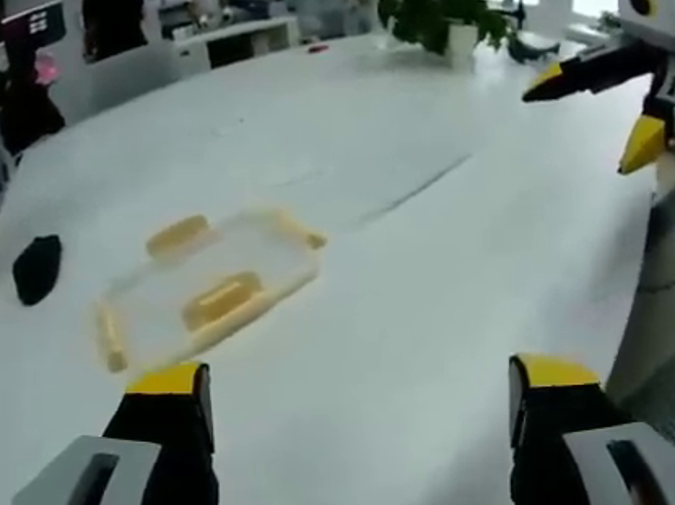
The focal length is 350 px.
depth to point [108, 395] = 193 mm.
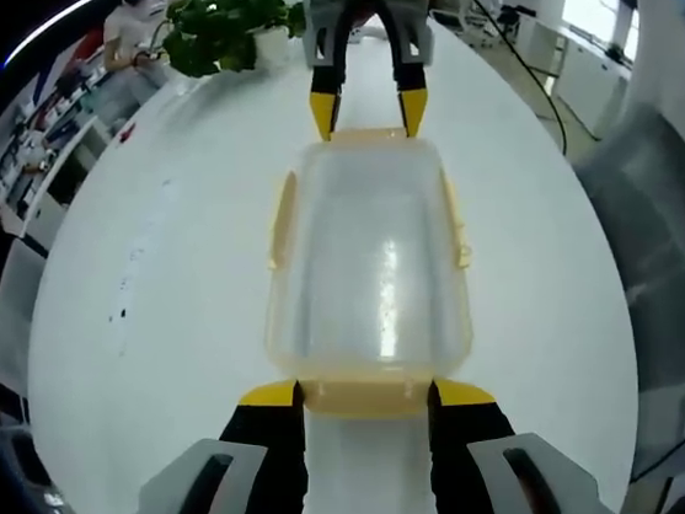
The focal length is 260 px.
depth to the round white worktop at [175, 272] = 248 mm.
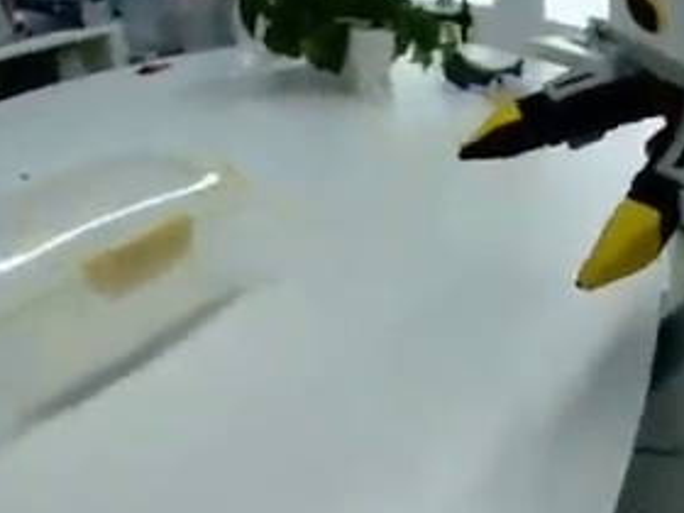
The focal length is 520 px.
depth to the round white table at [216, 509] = 186 mm.
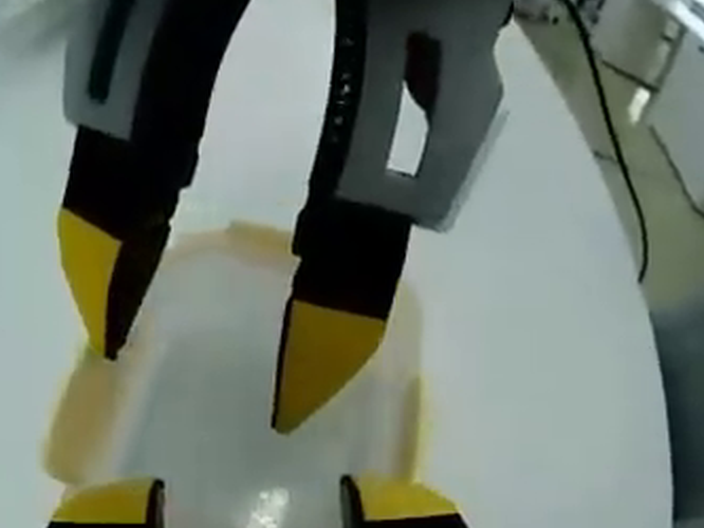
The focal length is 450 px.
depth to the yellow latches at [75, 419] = 183 mm.
